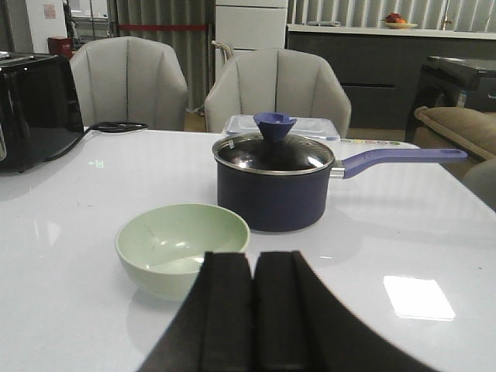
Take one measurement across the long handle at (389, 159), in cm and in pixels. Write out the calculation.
True span ≈ 15.7 cm
Endpoints: (343, 166), (456, 149)
Apparent span = √((456 − 343)² + (166 − 149)²) = 114 px
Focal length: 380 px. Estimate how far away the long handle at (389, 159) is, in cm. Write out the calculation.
Distance from the camera = focal length × true span / apparent span = 380 × 15.7 / 114 = 52.3 cm
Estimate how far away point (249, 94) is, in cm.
133.6
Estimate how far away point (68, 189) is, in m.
0.607
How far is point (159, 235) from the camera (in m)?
0.456
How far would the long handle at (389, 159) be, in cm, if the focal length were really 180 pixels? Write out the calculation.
Distance from the camera = focal length × true span / apparent span = 180 × 15.7 / 114 = 24.8 cm
